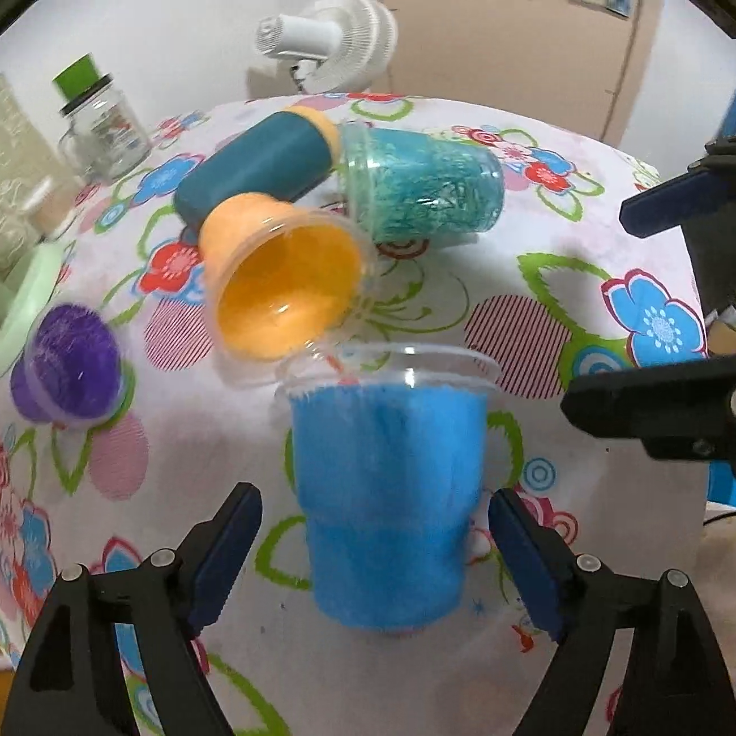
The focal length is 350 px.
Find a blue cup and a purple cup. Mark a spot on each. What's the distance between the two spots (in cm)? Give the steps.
Blue cup: pixel (389, 445), depth ≈ 8.5 cm
Purple cup: pixel (87, 397), depth ≈ 15.1 cm
Difference across the image ≈ 16.9 cm
Depth difference = 15.1 − 8.5 = 6.6 cm
Total distance = √(difference across the image² + depth difference²) = √(16.9² + 6.6²) = 18.1 cm
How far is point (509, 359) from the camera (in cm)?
16.0
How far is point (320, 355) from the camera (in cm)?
16.9
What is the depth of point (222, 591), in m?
0.07
